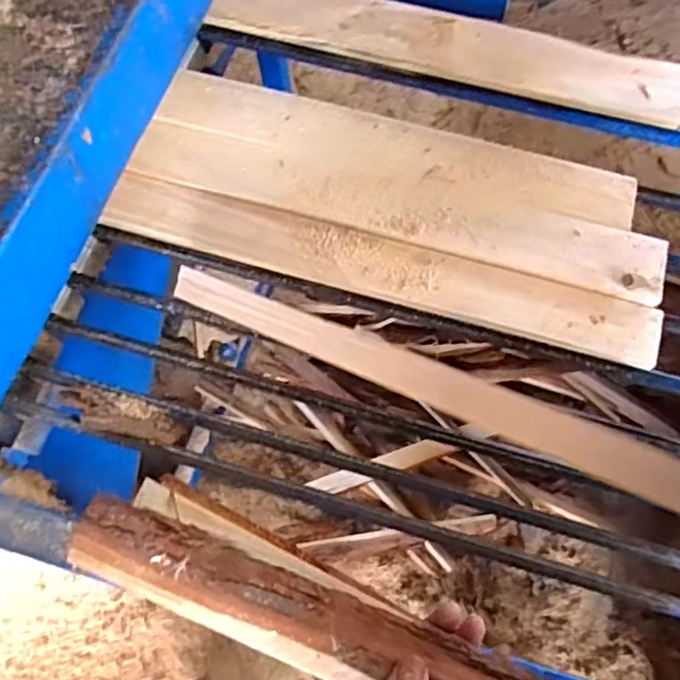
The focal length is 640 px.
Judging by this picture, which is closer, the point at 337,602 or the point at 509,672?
the point at 509,672

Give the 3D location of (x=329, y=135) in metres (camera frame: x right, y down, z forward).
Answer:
(-0.009, -0.193, 0.619)

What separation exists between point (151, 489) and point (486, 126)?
4.962 feet

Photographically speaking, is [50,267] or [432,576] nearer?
[50,267]

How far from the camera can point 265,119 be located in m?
0.629

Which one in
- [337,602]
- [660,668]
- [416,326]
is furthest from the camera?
[660,668]

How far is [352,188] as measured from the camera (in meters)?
0.591

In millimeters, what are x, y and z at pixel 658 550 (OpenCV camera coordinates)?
(242, 160, 468)

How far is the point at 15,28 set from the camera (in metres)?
0.522

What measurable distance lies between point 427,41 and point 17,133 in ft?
1.304

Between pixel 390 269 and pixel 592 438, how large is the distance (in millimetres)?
241

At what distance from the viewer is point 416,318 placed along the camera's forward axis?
1.846ft

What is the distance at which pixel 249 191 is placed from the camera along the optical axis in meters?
0.601

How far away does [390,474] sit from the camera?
51.1cm

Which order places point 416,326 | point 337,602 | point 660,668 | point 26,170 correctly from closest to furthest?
1. point 337,602
2. point 26,170
3. point 416,326
4. point 660,668

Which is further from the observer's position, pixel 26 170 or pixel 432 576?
pixel 432 576

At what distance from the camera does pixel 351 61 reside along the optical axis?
2.229 ft

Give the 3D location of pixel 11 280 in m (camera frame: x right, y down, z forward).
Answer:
(-0.227, -0.041, 0.458)

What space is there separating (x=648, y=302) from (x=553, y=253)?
0.089 m

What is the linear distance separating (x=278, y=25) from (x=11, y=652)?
117.4cm

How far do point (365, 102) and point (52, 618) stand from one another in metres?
1.430

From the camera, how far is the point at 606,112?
2.072 feet

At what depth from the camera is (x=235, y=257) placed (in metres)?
0.583
